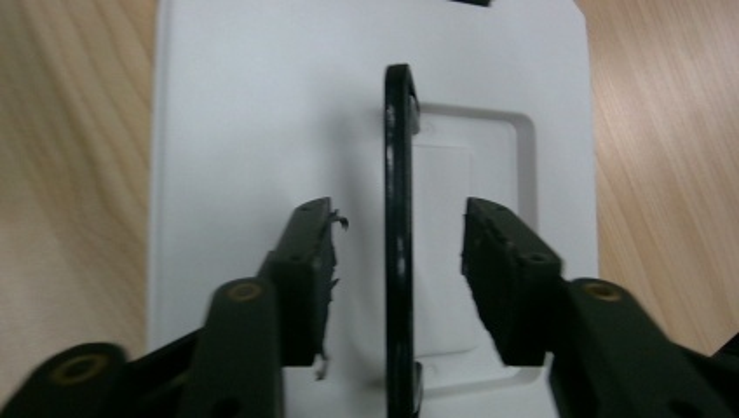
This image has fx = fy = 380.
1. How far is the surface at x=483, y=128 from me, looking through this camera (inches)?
6.3 inches.
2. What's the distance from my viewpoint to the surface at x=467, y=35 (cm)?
15.4 centimeters.
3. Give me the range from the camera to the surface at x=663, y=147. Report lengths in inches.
8.4 inches.
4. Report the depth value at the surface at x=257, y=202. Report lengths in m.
0.128 meters.
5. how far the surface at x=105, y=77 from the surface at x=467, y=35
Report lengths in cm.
13.9 centimeters.
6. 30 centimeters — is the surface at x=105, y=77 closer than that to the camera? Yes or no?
Yes.
